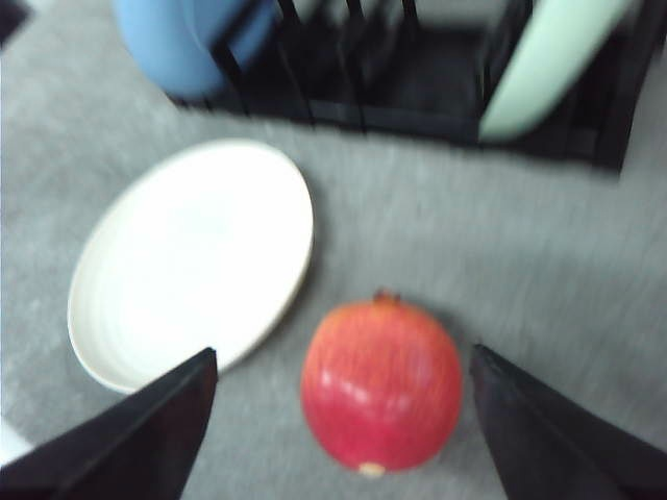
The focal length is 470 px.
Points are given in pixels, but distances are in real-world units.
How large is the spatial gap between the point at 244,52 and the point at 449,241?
25.1cm

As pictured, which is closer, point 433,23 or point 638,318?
point 638,318

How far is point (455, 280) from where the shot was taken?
28.1 cm

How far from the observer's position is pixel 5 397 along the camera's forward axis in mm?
369

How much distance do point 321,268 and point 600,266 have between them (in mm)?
167

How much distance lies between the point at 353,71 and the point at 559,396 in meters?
0.274

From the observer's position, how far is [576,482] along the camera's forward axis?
7.8cm

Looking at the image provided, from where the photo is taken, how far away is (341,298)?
0.304 meters

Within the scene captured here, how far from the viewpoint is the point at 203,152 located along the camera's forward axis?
390mm

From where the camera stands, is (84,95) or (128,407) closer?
(128,407)

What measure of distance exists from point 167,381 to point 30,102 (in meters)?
0.640

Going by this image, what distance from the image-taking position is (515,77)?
0.667 feet

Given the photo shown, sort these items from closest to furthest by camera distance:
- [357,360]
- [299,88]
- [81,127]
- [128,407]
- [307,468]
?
[128,407] → [357,360] → [307,468] → [299,88] → [81,127]

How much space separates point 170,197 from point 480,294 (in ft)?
0.877

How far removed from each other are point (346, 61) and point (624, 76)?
16.3 cm

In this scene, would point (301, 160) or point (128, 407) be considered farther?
point (301, 160)

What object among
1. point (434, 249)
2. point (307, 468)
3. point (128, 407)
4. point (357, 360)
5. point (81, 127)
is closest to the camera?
point (128, 407)

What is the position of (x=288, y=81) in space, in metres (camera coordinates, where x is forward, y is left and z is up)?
(0.411, 0.047, 0.145)

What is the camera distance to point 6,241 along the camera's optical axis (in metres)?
0.466

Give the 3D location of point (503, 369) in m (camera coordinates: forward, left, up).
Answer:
(0.110, -0.037, -0.028)

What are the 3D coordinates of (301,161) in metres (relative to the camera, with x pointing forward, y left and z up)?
(0.376, 0.033, 0.069)

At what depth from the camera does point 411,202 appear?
0.320 metres

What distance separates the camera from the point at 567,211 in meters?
0.278
